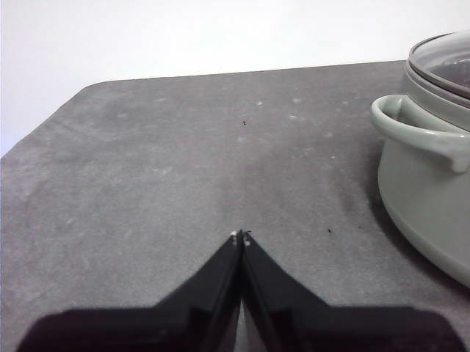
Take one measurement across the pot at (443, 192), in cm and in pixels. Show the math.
Real span ≈ 17.6 cm
Opposite edges: (420, 42), (420, 251)
Apparent span = 251 - 42 = 209 px
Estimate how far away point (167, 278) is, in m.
0.270
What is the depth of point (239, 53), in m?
0.723
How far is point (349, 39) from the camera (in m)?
0.718
